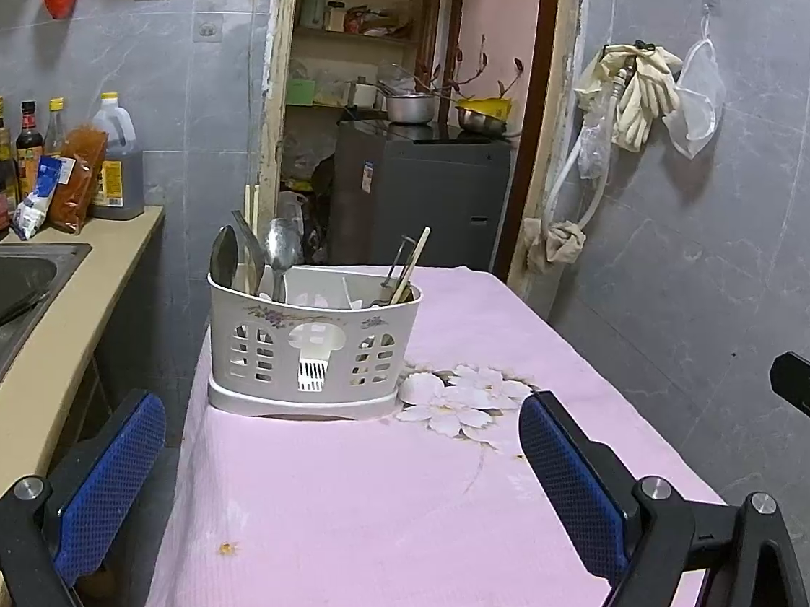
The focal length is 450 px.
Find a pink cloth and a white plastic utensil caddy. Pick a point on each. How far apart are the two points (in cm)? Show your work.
Pink cloth: pixel (383, 560), depth ≈ 27.0 cm
White plastic utensil caddy: pixel (307, 358), depth ≈ 37.1 cm
Gap across the image ≈ 14.7 cm
Depth gap = 37.1 - 27.0 = 10.1 cm
Distance = √(gap across the image² + depth gap²) = √(14.7² + 10.1²) = 17.8 cm
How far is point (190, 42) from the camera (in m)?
0.775
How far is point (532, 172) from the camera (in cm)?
110.5
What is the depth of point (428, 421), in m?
0.414
